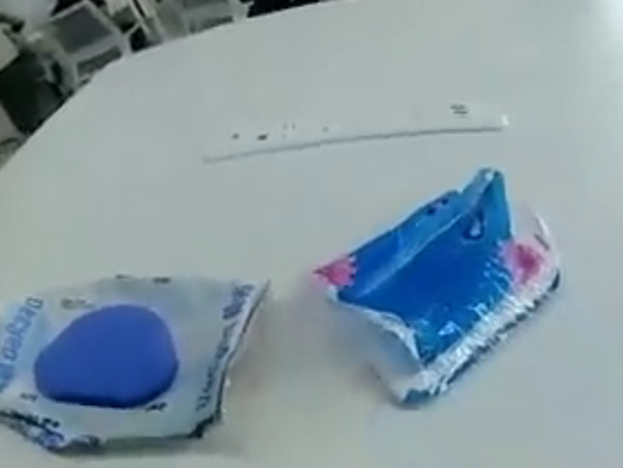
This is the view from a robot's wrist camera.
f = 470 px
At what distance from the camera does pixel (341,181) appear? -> 38.1 cm
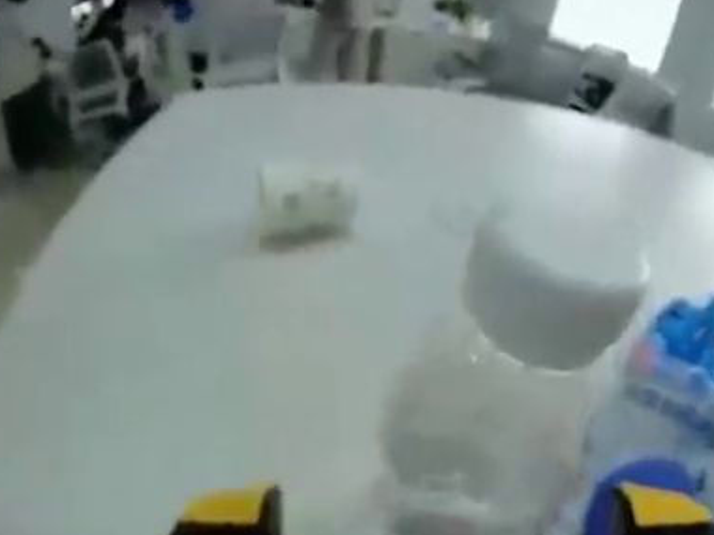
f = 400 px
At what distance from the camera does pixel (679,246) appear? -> 41.4 cm
